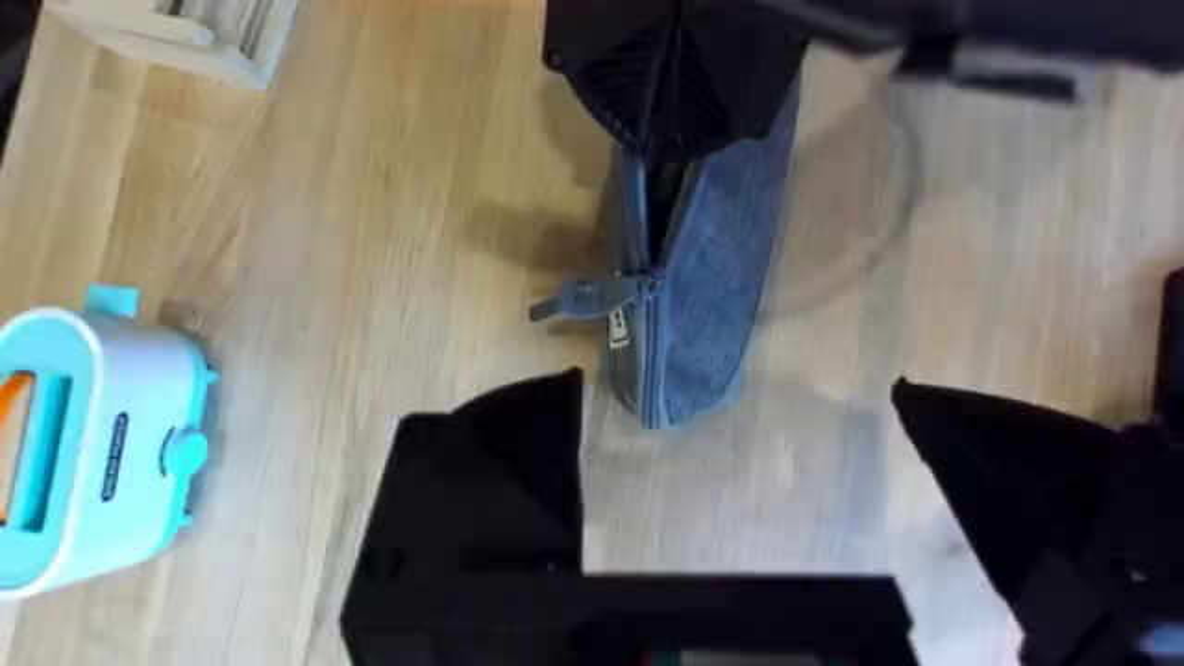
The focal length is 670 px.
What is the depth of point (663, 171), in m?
0.29
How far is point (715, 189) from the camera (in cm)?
29.7
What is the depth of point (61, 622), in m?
0.40
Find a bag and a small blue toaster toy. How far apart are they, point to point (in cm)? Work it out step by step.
Bag: pixel (713, 278), depth ≈ 31.3 cm
Small blue toaster toy: pixel (93, 444), depth ≈ 31.5 cm
Offset in the image plane ≈ 30.0 cm
Depth offset = 31.5 - 31.3 = 0.2 cm
Straight-line distance = √(offset in the image plane² + depth offset²) = √(30.0² + 0.2²) = 30.0 cm
